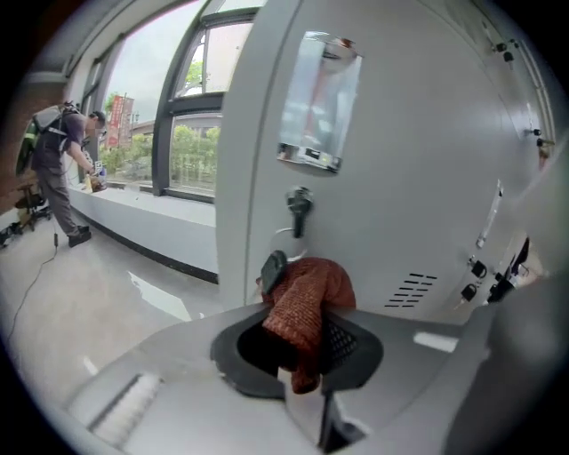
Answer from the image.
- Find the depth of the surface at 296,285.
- 9 centimetres
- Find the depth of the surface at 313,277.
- 9 centimetres
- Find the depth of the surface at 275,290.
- 9 centimetres
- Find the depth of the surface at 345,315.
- 7 centimetres
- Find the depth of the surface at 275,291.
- 9 centimetres
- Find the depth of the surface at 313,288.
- 9 centimetres
